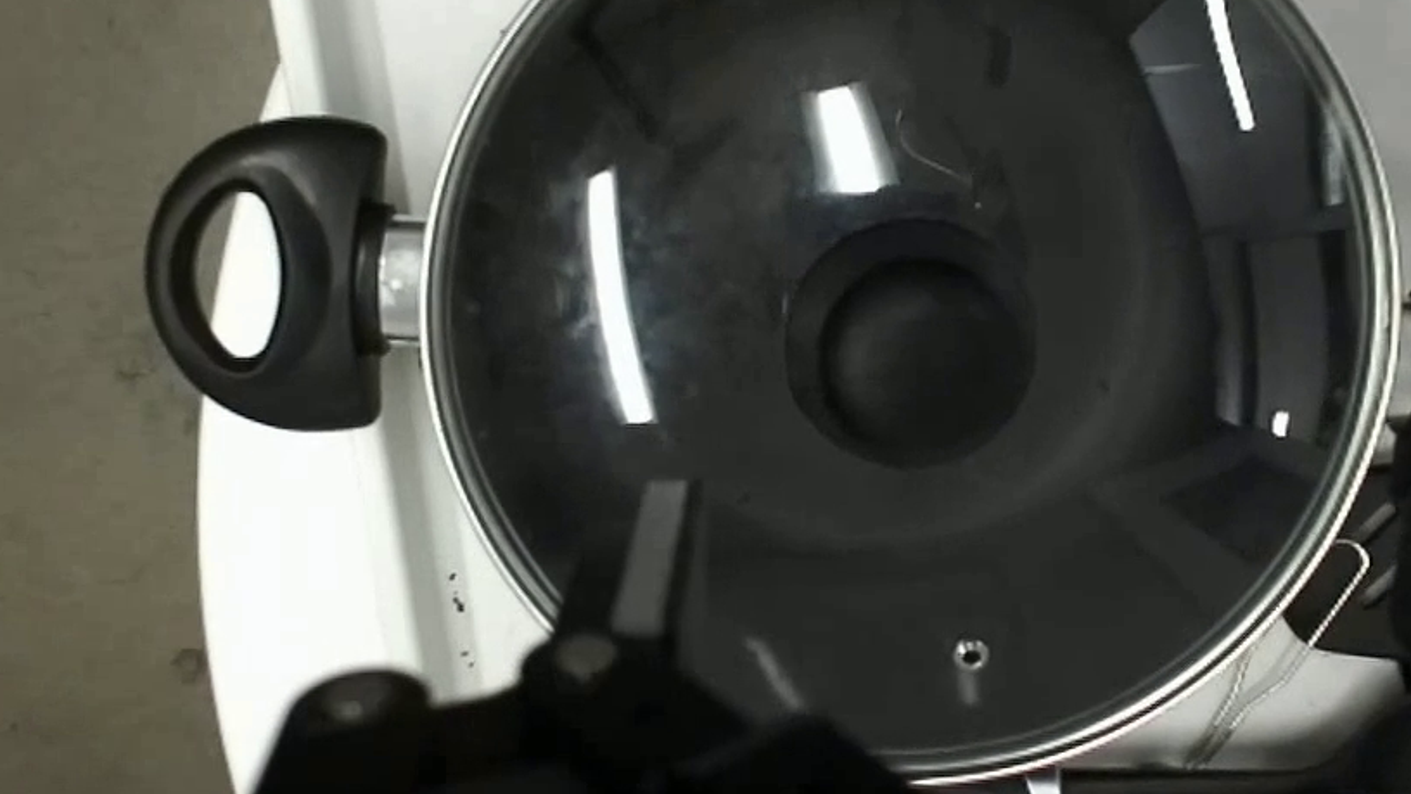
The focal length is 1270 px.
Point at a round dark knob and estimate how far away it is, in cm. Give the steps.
Position in the image: (924, 341)
Endpoints: (851, 286), (987, 439)
Apparent size = sqrt((987 - 851)^2 + (439 - 286)^2) = 205 px
Actual size: about 4.6 cm
Distance = focal length * actual size / apparent size = 1270 * 4.6 / 205 = 28.5 cm
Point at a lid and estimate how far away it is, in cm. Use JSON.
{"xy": [917, 263], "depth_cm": 28.2}
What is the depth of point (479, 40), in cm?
41.9
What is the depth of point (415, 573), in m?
0.457
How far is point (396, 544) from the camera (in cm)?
44.8
